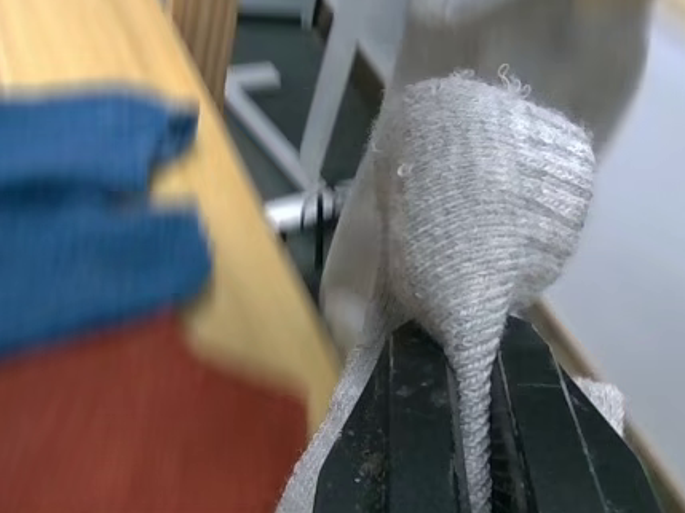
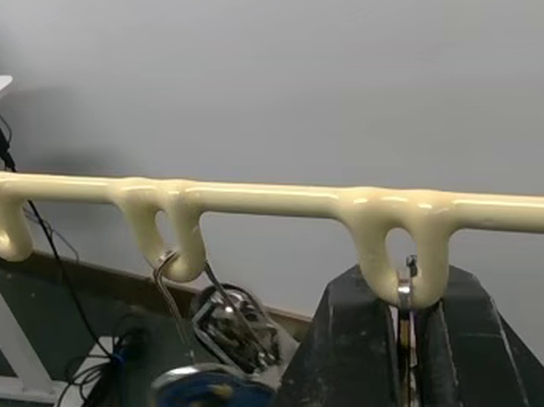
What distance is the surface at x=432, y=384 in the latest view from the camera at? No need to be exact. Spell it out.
Three inches
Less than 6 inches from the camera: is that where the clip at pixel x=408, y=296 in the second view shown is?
Yes
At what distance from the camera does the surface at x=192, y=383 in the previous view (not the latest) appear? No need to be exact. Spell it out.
Nine inches
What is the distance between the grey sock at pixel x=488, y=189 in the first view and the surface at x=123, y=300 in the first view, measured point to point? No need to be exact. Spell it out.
Eight inches
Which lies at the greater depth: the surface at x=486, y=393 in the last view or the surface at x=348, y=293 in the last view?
The surface at x=348, y=293 in the last view
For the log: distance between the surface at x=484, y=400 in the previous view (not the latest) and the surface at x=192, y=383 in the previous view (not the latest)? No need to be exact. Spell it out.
Seven inches
